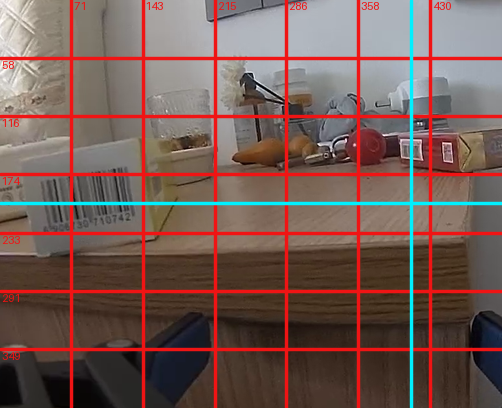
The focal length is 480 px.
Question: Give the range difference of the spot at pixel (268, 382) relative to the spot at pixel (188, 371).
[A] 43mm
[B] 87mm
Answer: A

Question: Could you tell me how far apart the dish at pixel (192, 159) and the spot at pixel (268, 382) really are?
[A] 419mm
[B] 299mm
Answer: B

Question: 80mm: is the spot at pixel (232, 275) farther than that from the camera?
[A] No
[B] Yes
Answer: B

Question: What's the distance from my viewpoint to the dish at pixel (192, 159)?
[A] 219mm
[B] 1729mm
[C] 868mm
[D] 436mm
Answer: D

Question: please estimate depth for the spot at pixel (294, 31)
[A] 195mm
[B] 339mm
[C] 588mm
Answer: C

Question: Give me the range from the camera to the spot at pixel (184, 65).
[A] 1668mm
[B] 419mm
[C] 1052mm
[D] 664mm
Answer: D

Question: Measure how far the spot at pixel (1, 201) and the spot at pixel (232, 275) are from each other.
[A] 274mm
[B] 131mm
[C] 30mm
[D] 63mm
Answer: A

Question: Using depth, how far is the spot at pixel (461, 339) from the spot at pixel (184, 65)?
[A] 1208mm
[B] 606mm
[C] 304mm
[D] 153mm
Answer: B

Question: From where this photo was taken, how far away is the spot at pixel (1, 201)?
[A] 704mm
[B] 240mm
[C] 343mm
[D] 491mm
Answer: C

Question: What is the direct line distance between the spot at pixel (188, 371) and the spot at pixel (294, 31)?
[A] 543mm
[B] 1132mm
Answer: A

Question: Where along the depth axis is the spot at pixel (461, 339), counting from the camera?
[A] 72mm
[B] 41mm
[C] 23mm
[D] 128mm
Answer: D

